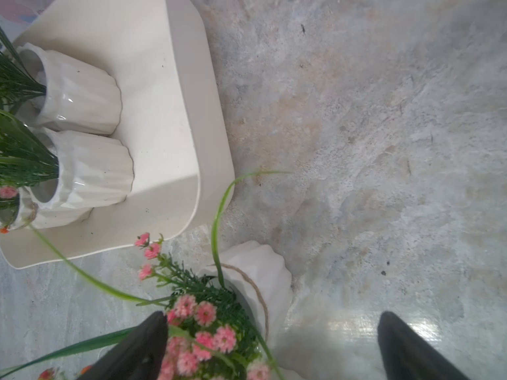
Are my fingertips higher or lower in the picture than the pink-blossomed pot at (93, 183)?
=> lower
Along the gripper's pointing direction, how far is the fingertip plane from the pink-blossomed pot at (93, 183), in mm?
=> around 176 millimetres
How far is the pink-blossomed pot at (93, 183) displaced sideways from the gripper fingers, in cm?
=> 21.7 centimetres to the left
